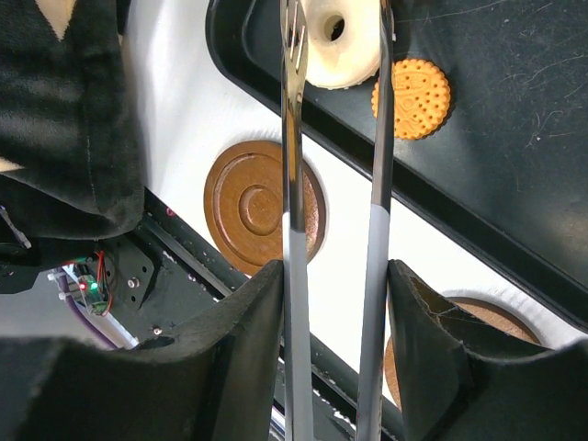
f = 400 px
- Camera view: the round cookie near (421, 87) left or right of the gripper?
- Looks like right.
- How far must the end effector move forward until its tips are level with the round cookie near (421, 87)? I need it in millimetres.
- 131 mm forward.
- Would the gripper have to move left or right to meet the black rectangular tray near (567, 176)?
- The black rectangular tray near (567, 176)? right.
- From the tips of the fingers, how far forward along the approach axis is the black rectangular tray near (567, 176)? I need it in millimetres.
- About 79 mm.
